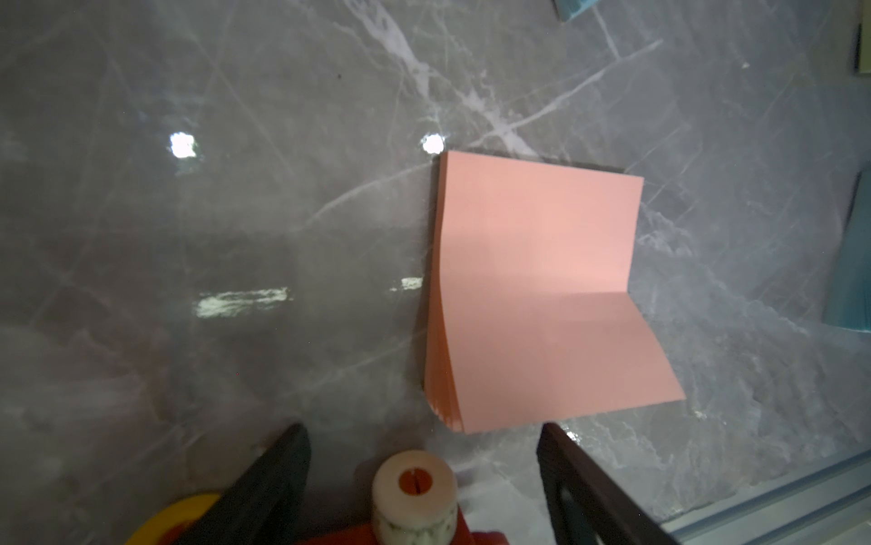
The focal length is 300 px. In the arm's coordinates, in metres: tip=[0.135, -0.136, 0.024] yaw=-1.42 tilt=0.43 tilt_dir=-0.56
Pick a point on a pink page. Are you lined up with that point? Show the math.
Pink page: at (549, 267)
Where the gripper would land: (415, 415)
Gap right in the image ≈ 0.046 m
Gap up in the image ≈ 0.049 m
Image right, in the arm's axes = (cos(yaw), sin(yaw)) = (cos(-1.42), sin(-1.42)) = (0.150, -0.989)
Image up, in the arm's axes = (-sin(yaw), cos(yaw)) = (0.989, 0.150)
Move = gap right × image right + gap up × image up = 0.046 × (0.150, -0.989) + 0.049 × (0.989, 0.150) = (0.055, -0.038) m
Goal = tip + move = (0.135, -0.136) + (0.055, -0.038) = (0.190, -0.174) m
Length of the move = √(0.055² + (-0.038)²) = 0.067 m
Lined up (within 0.02 m)? 0.067 ≥ 0.02, so no
